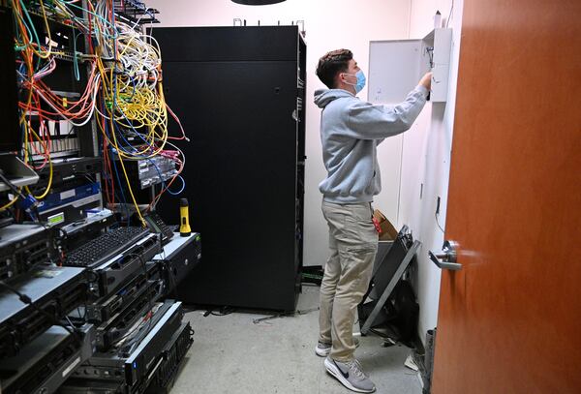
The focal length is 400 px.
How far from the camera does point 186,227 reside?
84.7 inches

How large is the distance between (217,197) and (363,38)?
167cm

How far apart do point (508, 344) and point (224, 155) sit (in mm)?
2030

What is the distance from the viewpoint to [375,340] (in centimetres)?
242

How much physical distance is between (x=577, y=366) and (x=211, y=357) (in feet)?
6.37

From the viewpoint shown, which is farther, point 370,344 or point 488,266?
point 370,344

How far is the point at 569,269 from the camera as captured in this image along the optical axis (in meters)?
0.67

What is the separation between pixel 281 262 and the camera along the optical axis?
2.64 m

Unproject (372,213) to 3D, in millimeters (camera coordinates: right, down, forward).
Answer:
(420, 85, 2049)

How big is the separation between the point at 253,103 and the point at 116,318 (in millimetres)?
1482

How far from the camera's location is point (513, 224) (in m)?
0.85

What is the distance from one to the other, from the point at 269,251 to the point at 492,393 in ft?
5.98

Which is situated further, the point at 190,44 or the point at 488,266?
the point at 190,44

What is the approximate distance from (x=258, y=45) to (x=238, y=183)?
86 cm

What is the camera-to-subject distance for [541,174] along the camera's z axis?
0.76 m

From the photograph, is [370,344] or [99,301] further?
[370,344]

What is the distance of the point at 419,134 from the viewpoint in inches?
101

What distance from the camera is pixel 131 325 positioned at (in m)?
1.70

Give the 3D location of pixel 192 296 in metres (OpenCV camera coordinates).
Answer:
(-0.68, 0.69, 2.75)

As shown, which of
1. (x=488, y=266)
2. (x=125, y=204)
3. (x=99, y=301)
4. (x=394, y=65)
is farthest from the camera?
(x=394, y=65)

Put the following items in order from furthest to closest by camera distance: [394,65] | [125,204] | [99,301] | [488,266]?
[394,65] > [125,204] > [99,301] > [488,266]

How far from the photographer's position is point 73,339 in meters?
1.14

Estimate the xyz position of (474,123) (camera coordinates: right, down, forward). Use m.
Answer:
(0.50, -0.20, 1.08)
